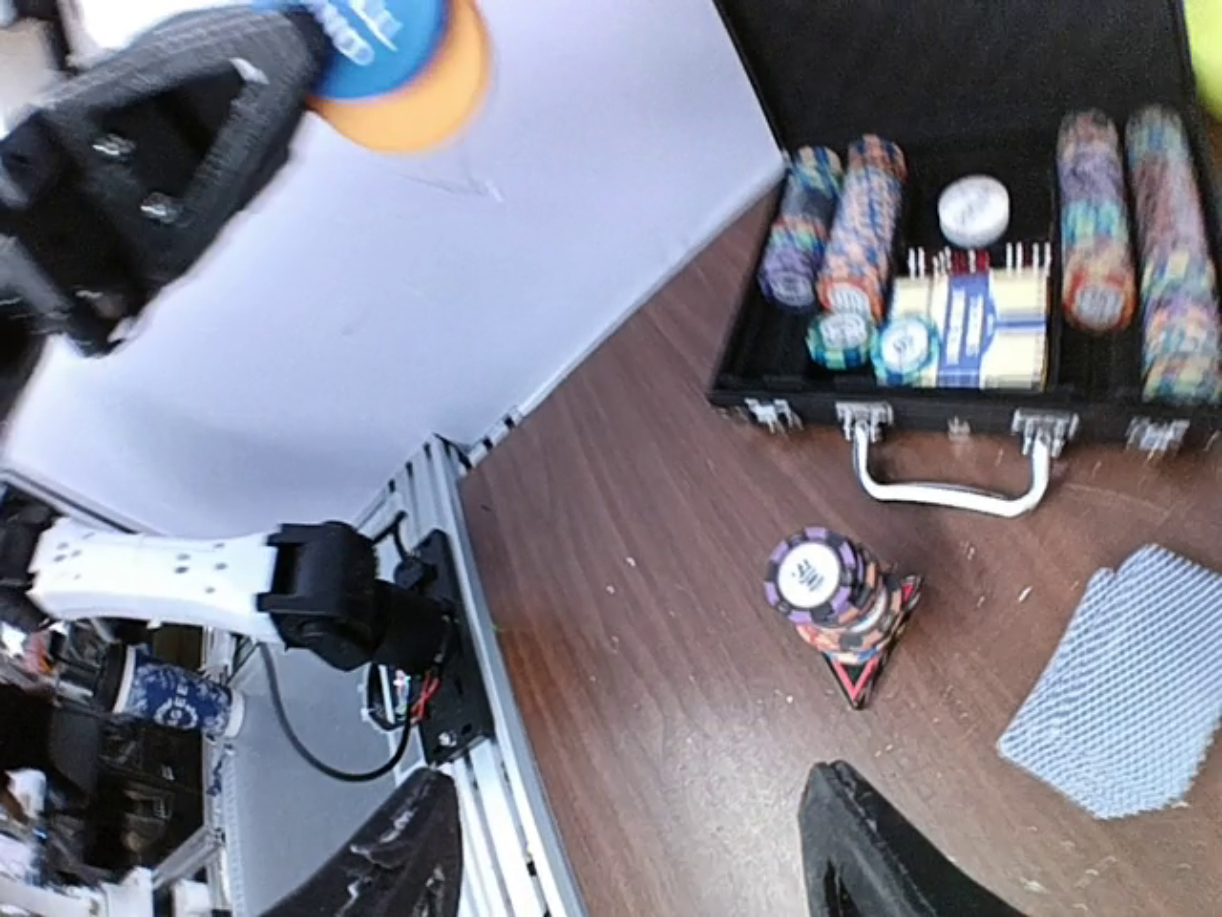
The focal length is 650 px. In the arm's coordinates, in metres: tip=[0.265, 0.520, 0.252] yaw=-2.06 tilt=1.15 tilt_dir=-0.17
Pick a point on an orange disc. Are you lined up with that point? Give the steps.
Orange disc: pixel (409, 119)
Going straight down, the gripper lands at: (912, 817)
Offset right in the picture ≈ -0.001 m
Offset up in the picture ≈ 0.106 m
Picture right, in the arm's axes = (cos(yaw), sin(yaw)) = (cos(-2.06), sin(-2.06)) = (-0.470, -0.883)
Picture up, in the arm's axes = (-sin(yaw), cos(yaw)) = (0.883, -0.470)
Move = offset right × picture right + offset up × picture up = -0.001 × (-0.470, -0.883) + 0.106 × (0.883, -0.470) = (0.094, -0.049) m
Goal = tip + move = (0.265, 0.520) + (0.094, -0.049) = (0.359, 0.471) m
Distance to move = √(0.094² + (-0.049)²) = 0.106 m
Lined up (within 0.02 m)? 0.106 ≥ 0.02, so no
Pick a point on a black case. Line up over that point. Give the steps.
Black case: pixel (965, 81)
Going straight down, the gripper lands at: (912, 817)
Offset right in the picture ≈ 0.172 m
Offset up in the picture ≈ 0.370 m
Picture right, in the arm's axes = (cos(yaw), sin(yaw)) = (cos(-2.06), sin(-2.06)) = (-0.470, -0.883)
Picture up, in the arm's axes = (-sin(yaw), cos(yaw)) = (0.883, -0.470)
Move = offset right × picture right + offset up × picture up = 0.172 × (-0.470, -0.883) + 0.370 × (0.883, -0.470) = (0.246, -0.326) m
Goal = tip + move = (0.265, 0.520) + (0.246, -0.326) = (0.511, 0.194) m
Distance to move = √(0.246² + (-0.326)²) = 0.408 m
Lined up to begin with (within 0.02 m)? 0.408 ≥ 0.02, so no
